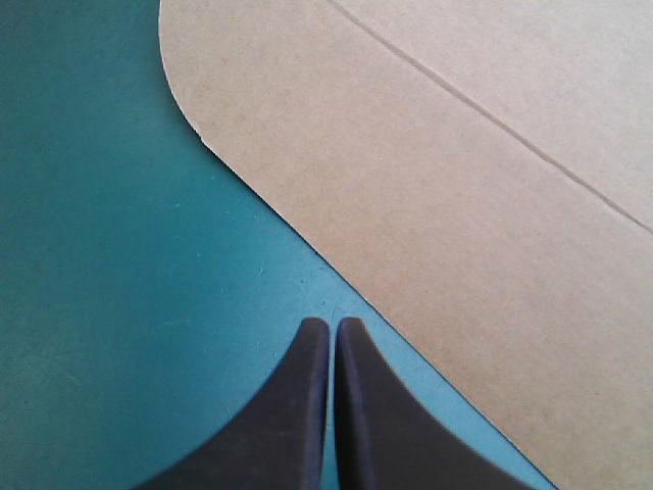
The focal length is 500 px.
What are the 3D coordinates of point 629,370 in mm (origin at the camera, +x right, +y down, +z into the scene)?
(126, 62, 211)

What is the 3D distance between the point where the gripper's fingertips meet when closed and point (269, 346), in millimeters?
106

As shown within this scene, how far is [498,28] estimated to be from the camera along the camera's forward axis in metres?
0.285

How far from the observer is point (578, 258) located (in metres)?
0.231

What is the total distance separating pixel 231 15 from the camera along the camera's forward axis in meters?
0.305

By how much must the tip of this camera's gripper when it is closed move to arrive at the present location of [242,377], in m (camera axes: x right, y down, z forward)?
(-0.037, 0.035, 0.095)

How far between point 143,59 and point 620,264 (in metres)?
0.272

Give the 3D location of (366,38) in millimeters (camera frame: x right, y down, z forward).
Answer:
(24, -105, 290)

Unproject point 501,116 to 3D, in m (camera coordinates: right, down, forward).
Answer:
(0.091, -0.054, 0.263)

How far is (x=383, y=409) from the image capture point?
0.080m

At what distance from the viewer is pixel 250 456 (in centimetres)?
6.6

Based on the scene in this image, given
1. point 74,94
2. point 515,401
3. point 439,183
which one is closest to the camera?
point 515,401

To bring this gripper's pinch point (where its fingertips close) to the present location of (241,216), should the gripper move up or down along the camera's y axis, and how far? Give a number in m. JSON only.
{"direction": "up", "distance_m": 0.034}

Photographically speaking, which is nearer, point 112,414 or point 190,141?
point 112,414

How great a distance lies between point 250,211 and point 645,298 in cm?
18.3

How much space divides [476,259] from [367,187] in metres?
0.063

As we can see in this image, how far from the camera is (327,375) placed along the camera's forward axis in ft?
0.314

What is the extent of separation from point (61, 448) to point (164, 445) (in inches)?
1.70

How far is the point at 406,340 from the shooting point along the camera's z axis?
0.221m

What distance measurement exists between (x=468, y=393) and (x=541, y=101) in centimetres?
15.5

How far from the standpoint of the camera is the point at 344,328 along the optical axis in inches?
4.39

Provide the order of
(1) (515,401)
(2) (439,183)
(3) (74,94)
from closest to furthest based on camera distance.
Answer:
1. (1) (515,401)
2. (2) (439,183)
3. (3) (74,94)

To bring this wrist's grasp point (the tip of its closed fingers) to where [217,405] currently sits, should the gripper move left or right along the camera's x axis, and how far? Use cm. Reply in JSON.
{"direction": "left", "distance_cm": 4.6}

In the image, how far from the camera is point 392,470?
6.3 cm

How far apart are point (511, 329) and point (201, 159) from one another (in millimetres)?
171

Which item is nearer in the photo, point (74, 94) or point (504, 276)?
point (504, 276)

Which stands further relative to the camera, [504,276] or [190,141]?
[190,141]
